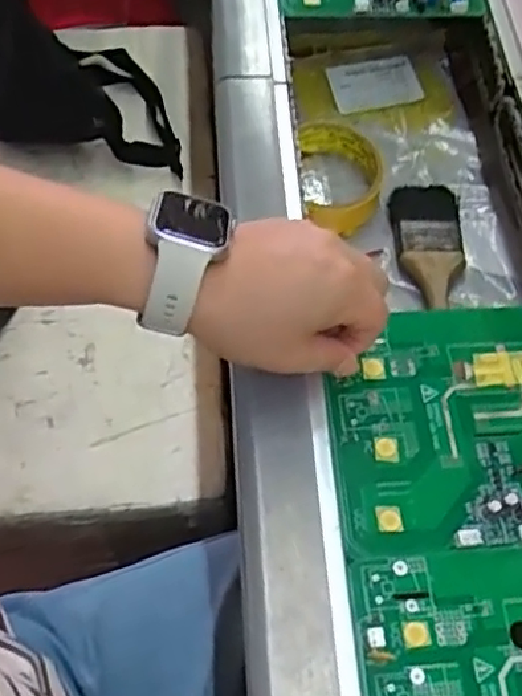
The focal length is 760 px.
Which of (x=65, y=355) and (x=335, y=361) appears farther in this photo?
(x=65, y=355)

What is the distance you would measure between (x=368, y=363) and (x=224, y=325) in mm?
112

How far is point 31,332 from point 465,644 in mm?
466

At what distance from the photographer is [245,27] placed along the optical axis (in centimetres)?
53.4

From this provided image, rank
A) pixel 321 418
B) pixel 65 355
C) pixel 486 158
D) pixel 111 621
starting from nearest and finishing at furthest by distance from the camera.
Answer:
pixel 321 418 → pixel 111 621 → pixel 486 158 → pixel 65 355

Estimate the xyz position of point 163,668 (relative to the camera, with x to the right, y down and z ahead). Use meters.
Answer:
(-0.060, 0.199, 0.478)

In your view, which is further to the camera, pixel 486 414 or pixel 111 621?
pixel 111 621

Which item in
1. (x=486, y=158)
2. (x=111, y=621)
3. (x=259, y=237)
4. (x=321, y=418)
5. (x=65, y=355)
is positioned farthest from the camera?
(x=65, y=355)

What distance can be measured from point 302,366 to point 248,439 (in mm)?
50

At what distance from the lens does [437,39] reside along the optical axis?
2.154ft

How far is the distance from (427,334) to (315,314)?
112 millimetres

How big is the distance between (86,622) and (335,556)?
0.212m

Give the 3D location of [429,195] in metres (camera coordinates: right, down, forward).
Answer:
(0.129, -0.116, 0.571)

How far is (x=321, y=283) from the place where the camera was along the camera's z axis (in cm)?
34.5

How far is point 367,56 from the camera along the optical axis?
656 mm

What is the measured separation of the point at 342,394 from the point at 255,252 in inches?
4.25

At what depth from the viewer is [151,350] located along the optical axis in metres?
0.670

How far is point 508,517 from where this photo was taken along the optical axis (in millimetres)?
380

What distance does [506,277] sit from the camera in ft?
1.780

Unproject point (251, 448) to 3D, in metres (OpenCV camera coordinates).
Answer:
(-0.005, 0.051, 0.386)

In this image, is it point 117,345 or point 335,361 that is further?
point 117,345

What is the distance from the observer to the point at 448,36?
674mm

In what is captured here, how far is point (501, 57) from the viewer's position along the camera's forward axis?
548mm
